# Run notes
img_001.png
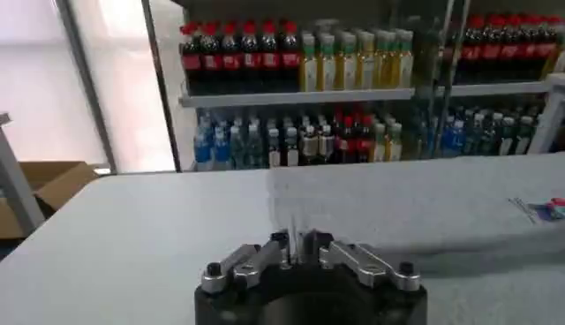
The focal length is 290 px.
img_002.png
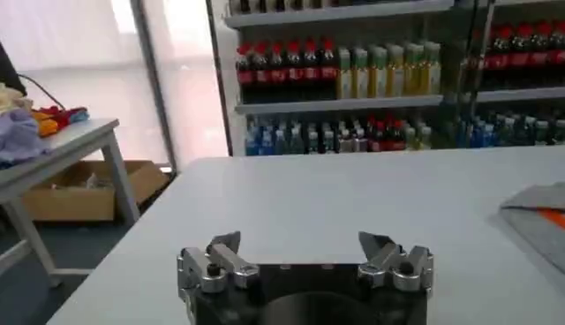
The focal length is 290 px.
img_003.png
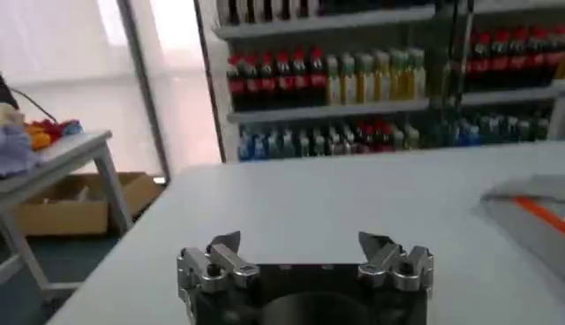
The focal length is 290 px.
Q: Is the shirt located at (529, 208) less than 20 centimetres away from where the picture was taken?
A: no
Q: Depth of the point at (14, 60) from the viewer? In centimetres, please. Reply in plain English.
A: Looking through the camera, the point at (14, 60) is about 189.3 centimetres away.
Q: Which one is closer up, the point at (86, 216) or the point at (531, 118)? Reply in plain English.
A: When the point at (86, 216) and the point at (531, 118) are compared by distance to the camera, the closer is the point at (531, 118).
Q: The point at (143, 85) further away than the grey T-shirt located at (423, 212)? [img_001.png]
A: yes
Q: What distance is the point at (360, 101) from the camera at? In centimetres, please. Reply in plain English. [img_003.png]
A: The distance between the lens and the point at (360, 101) is 129.0 centimetres.
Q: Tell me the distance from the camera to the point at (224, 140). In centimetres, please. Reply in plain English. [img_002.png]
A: The estimated depth of the point at (224, 140) from the camera is 205.1 centimetres.
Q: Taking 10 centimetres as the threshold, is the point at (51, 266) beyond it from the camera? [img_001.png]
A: yes
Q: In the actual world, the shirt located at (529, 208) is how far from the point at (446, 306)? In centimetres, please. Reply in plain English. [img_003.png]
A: The segment joining the shirt located at (529, 208) and the point at (446, 306) has a length of 22.5 centimetres.
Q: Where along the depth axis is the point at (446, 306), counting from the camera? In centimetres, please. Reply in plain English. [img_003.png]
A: Judging by eye, the point at (446, 306) is 25.6 centimetres from the camera.
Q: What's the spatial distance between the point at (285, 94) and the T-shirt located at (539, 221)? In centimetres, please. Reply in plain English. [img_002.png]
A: The T-shirt located at (539, 221) lies at a distance from the point at (285, 94) of about 107.5 centimetres.
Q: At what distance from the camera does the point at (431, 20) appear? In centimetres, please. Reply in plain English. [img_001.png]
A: From where the picture was taken, the point at (431, 20) is about 99.3 centimetres away.
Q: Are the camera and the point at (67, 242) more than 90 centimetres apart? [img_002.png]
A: yes
